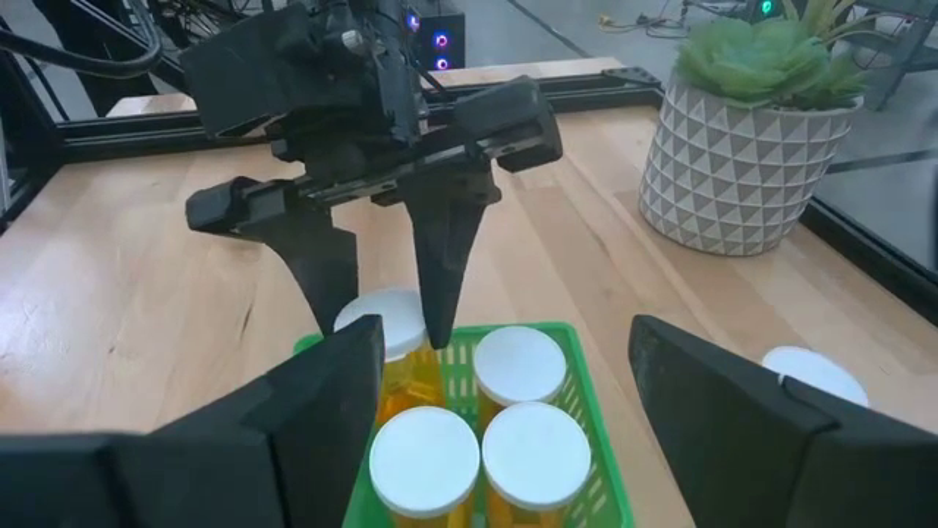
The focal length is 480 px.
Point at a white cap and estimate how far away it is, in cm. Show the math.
Location: (535, 445)
Opposite edges: (496, 416), (575, 495)
Span in pixels = √((575 − 496)² + (495 − 416)²) = 112 px
Actual span ≈ 4.4 cm
Depth = focal length × actual span ÷ span in pixels = 480 × 4.4 ÷ 112 = 18.9 cm
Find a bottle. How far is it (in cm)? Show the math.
Location: (519, 364)
Opposite edges: (477, 381), (565, 374)
Span in pixels = √((565 − 477)² + (381 − 374)²) = 88 px
Actual span ≈ 4.2 cm
Depth = focal length × actual span ÷ span in pixels = 480 × 4.2 ÷ 88 = 22.9 cm
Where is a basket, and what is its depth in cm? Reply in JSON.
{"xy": [597, 496], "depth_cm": 19.8}
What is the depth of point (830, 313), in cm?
34.5
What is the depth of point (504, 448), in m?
0.196
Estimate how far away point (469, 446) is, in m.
0.195
